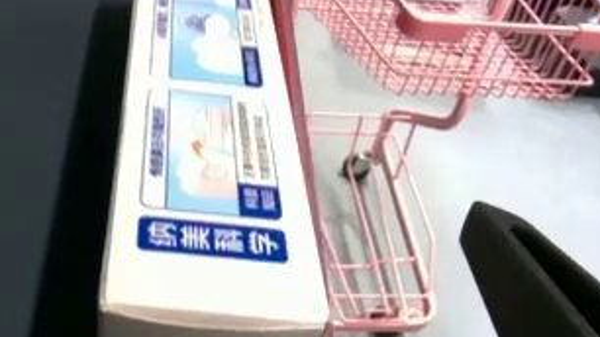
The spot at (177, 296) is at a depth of 10.8 cm.
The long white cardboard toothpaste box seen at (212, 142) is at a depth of 14.3 cm.
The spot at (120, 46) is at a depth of 29.0 cm.
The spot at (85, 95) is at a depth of 25.5 cm.
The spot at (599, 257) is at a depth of 168.3 cm.
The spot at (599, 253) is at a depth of 169.7 cm.
